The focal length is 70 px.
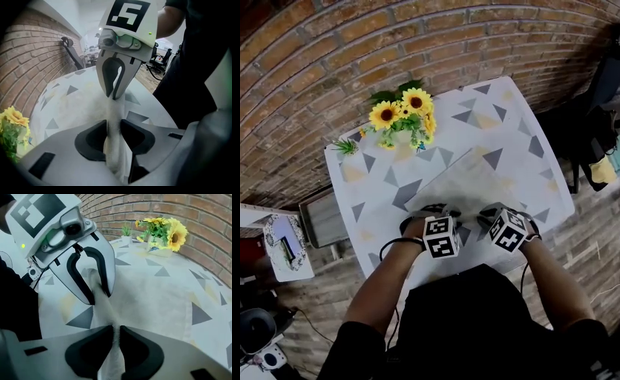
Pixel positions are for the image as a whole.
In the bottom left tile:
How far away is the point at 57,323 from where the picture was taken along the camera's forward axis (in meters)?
0.14

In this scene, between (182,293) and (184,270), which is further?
(184,270)

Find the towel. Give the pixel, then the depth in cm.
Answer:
(156,289), 17.9 cm

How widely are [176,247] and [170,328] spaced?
27.3cm

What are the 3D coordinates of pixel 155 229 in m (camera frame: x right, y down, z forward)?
(0.157, -0.235, 0.244)

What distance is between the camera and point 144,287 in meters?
0.19

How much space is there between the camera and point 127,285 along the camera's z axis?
195mm

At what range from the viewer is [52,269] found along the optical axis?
0.09m

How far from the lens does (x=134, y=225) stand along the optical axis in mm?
404

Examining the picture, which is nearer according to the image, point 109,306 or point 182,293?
point 109,306

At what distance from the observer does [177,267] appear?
238mm

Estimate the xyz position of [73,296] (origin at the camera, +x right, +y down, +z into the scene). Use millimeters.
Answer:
(-114, 25, 186)

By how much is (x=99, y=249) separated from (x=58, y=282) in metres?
0.22

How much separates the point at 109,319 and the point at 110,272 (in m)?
0.08

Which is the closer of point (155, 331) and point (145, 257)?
point (155, 331)

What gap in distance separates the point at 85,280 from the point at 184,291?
0.29 meters

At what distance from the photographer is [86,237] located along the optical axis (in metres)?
0.10

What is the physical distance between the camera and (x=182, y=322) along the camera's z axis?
0.12m
